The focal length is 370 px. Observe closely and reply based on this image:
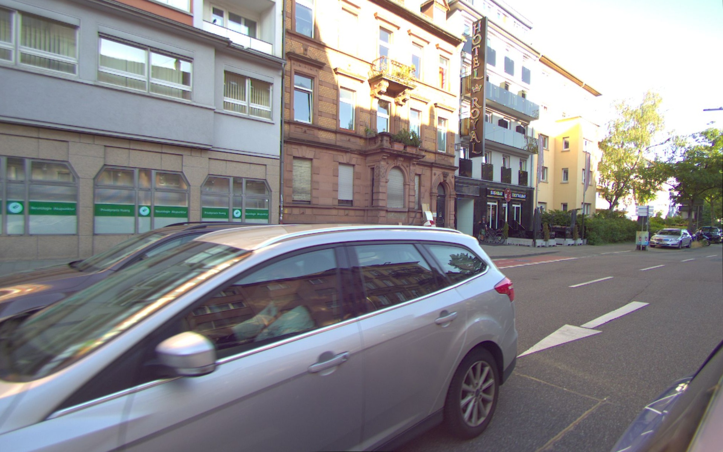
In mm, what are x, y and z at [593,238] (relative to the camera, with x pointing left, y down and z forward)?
(-18277, 1221, 28814)

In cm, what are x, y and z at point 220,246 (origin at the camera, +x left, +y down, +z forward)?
(76, 13, 208)

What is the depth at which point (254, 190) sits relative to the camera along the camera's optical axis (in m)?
16.6

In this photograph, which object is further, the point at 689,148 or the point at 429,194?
the point at 689,148

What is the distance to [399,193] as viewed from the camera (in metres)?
20.4

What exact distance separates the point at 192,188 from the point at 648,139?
3699 centimetres

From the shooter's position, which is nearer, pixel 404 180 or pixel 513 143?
pixel 404 180

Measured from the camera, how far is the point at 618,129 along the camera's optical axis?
115ft

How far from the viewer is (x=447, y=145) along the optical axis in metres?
24.6

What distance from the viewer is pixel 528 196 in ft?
103

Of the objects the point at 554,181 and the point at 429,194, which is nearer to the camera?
the point at 429,194

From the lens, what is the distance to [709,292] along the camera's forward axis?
832cm

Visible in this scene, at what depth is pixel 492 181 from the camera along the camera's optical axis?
27661 mm

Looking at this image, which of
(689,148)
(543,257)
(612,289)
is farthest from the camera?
(689,148)

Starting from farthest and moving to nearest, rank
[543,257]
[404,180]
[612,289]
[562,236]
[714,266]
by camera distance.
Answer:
[562,236] > [404,180] > [543,257] > [714,266] > [612,289]

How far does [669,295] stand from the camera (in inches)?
314

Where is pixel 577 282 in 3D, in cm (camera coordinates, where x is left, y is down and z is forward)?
(-572, 152, 967)

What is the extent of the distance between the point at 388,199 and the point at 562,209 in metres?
19.1

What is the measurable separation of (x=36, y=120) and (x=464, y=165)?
22.2 meters

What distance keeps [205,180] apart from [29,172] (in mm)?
5380

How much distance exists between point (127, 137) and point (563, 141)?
1359 inches

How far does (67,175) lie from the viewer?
1241cm

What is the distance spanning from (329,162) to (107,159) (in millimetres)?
9243
